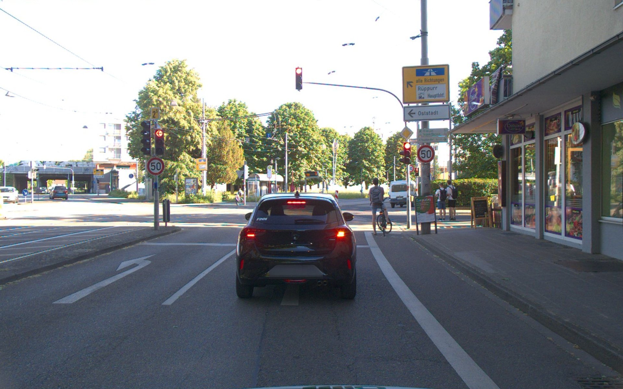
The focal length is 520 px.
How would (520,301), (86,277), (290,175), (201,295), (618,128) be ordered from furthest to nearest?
1. (290,175)
2. (618,128)
3. (86,277)
4. (201,295)
5. (520,301)

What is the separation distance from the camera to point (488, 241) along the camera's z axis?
44.3 feet

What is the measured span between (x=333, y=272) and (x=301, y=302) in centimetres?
56

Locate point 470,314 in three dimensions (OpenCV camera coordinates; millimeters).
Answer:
(1922, 1469, 6542)

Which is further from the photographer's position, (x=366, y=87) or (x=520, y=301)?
(x=366, y=87)

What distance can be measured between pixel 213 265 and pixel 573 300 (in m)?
6.59

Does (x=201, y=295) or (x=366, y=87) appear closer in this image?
(x=201, y=295)

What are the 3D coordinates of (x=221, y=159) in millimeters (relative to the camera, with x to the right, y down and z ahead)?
(-11509, -3731, 63542)

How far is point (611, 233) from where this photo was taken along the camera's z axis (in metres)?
10.3

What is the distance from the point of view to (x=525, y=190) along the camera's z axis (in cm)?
1531

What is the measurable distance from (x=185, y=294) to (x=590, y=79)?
26.1ft

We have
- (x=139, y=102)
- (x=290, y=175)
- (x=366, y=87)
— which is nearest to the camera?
(x=366, y=87)

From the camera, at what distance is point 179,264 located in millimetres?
10526

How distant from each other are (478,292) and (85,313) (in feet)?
17.9

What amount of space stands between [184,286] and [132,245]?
605cm

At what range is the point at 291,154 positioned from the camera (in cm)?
7719

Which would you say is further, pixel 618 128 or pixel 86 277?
pixel 618 128

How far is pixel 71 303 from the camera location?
6824 mm

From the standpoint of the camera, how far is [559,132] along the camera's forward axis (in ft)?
41.7

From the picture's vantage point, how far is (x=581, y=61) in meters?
7.96

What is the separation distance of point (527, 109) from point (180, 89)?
51908mm

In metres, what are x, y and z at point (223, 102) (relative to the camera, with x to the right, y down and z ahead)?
(-13.41, -12.26, 75.74)

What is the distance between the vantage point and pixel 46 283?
27.5ft
